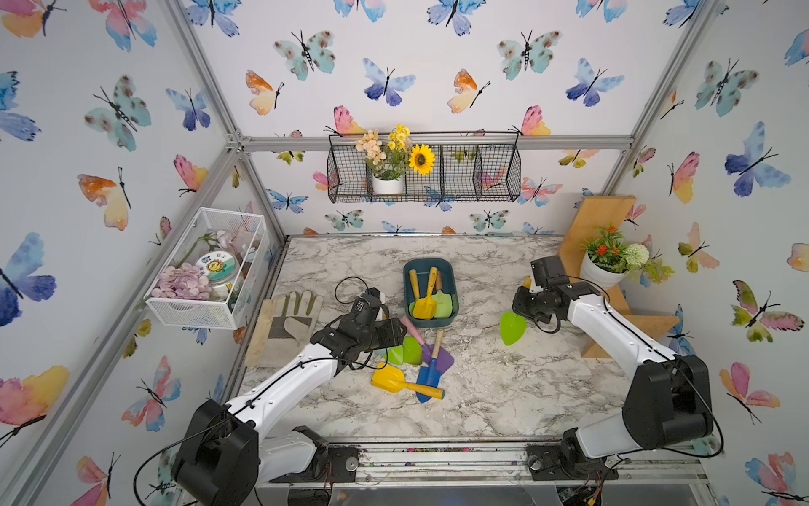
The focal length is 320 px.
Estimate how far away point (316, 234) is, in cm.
126.7
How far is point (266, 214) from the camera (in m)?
1.15
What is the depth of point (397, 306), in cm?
103.4
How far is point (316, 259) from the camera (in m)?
1.17
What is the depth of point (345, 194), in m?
1.00
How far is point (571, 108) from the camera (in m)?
0.90
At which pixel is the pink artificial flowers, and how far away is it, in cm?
(196, 287), 61.2 cm
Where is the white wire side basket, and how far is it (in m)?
(212, 275), 0.655 m
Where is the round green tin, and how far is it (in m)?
(219, 267), 0.668 m
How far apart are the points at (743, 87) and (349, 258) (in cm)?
110.5
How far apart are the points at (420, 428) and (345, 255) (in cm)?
64.9
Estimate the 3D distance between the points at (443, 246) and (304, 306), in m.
0.54
